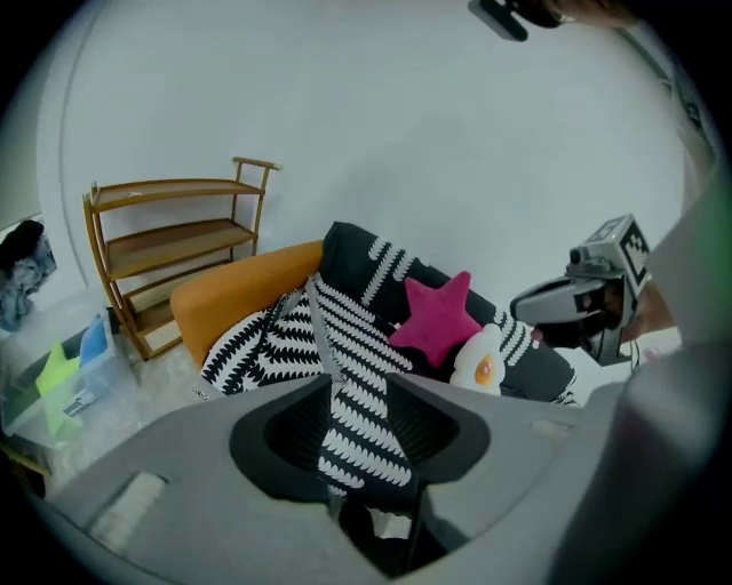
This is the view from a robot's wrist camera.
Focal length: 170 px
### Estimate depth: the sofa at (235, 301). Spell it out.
thirty-seven centimetres

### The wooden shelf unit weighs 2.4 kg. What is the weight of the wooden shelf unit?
2.4 kg

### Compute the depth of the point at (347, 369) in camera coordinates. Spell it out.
forty-five centimetres

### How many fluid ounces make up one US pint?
One US pint is 16 US fluid ounces.

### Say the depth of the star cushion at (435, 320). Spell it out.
fifty-three centimetres

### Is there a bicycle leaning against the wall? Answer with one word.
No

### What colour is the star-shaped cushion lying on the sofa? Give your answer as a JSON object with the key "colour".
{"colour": "pink"}

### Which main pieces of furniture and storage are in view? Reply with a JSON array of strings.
["sofa", "wooden shelf", "clear plastic bin"]

